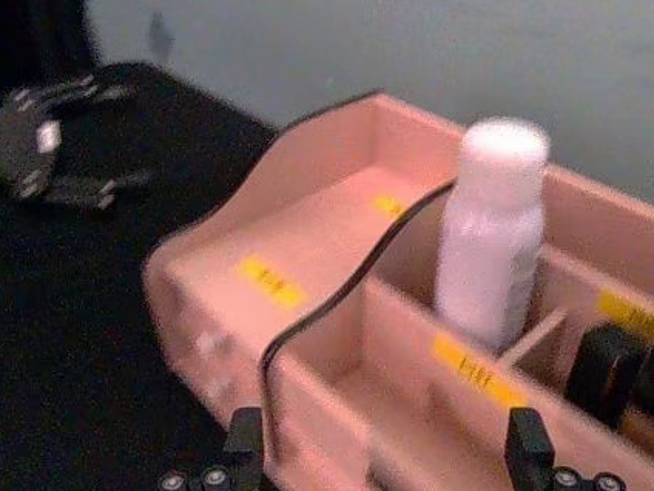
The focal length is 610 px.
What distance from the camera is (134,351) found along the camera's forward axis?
41.5 cm

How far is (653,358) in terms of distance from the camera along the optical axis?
0.216 meters

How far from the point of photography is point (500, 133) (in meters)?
0.239

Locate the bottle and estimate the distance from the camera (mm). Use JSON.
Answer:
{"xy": [491, 243], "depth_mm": 248}

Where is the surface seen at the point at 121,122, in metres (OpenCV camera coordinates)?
(-0.238, -0.143, 0.714)

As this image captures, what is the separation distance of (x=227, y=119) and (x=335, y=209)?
14.06 inches

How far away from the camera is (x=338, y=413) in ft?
0.852

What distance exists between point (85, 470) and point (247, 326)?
0.129m

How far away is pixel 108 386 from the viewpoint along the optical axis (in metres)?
0.391

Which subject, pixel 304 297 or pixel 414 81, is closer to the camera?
pixel 304 297

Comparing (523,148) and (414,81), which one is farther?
(414,81)

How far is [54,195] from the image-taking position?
1.190ft

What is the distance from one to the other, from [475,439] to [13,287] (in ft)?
1.202

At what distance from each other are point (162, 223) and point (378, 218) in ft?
0.767

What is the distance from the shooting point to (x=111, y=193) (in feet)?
1.224

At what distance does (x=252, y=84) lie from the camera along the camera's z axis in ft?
2.289

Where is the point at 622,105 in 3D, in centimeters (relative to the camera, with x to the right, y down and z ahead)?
(19.0, -9.0, 37.8)

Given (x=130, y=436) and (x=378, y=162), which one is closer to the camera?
(x=130, y=436)
